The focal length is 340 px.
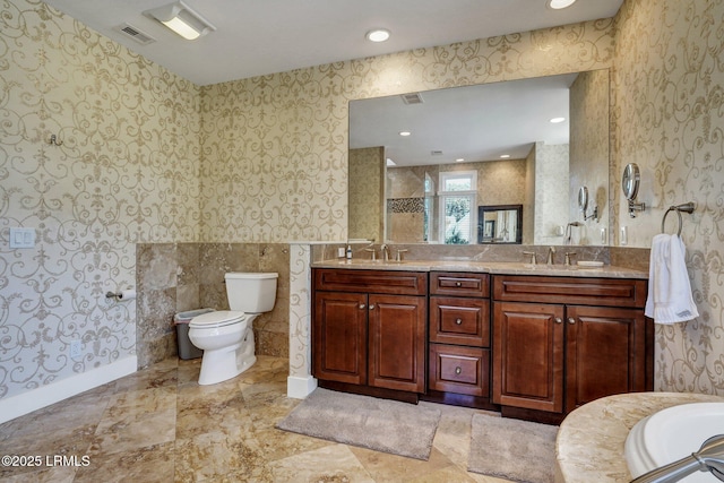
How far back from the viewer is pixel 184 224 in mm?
3203

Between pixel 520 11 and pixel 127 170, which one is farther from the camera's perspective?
pixel 127 170

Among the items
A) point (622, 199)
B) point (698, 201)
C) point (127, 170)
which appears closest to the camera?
point (698, 201)

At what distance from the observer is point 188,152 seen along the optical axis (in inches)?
128

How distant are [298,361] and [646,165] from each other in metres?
2.38

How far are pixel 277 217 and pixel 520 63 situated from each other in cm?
229

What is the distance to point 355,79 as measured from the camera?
9.27ft

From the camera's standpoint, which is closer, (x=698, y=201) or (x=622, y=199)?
(x=698, y=201)

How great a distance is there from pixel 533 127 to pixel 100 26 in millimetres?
3188

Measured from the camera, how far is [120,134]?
2641 mm

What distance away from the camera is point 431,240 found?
8.70ft

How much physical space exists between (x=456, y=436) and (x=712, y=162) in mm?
1677

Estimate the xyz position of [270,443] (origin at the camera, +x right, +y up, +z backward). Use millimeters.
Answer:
(-478, -1064, -1774)

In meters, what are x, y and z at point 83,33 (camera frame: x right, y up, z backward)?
(-1.97, 1.47, -2.38)

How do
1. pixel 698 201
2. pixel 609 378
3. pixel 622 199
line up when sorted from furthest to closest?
pixel 622 199
pixel 609 378
pixel 698 201

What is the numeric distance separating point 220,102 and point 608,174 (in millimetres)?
3323

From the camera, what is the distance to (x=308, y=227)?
299cm

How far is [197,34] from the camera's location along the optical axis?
2.39 metres

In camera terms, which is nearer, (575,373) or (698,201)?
(698,201)

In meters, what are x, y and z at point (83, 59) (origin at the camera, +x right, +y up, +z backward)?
(-1.97, 1.29, -2.39)

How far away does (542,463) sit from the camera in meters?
1.60

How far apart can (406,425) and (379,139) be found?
210 centimetres

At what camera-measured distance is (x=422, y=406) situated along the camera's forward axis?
2158 millimetres
